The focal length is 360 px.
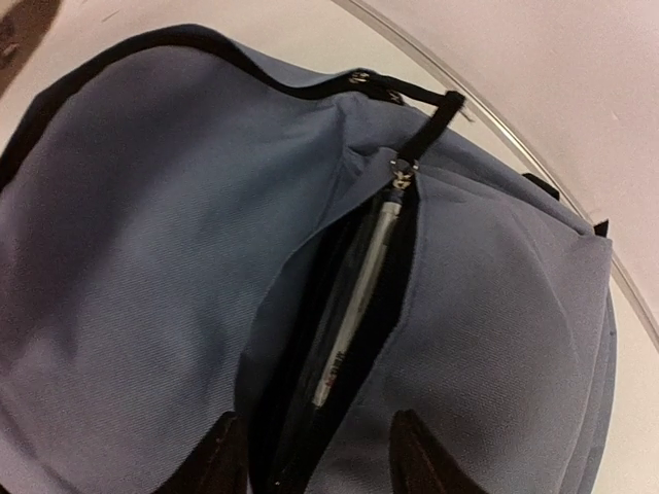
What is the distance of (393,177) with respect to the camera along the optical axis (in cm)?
16.2

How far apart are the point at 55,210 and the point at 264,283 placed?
0.108 m

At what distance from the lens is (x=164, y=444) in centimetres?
13.4

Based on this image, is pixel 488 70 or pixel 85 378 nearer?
pixel 85 378

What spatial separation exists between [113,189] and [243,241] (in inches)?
2.78

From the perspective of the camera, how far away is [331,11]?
1.041ft

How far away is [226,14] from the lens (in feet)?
0.968

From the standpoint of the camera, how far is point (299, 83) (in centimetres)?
19.3

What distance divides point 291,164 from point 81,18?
335 millimetres

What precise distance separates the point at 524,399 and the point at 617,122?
0.978ft

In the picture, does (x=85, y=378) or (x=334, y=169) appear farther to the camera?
(x=334, y=169)

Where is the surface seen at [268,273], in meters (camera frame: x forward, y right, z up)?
(0.172, -0.026, -0.012)

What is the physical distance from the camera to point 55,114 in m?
0.131

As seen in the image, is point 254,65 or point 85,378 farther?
point 254,65

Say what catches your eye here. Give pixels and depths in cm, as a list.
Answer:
- white pen-like stick (355, 298): 14.3 cm

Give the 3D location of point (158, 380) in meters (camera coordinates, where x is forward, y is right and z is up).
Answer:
(0.141, -0.074, -0.060)

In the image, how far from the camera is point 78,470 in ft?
0.365

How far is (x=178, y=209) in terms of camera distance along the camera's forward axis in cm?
16.4
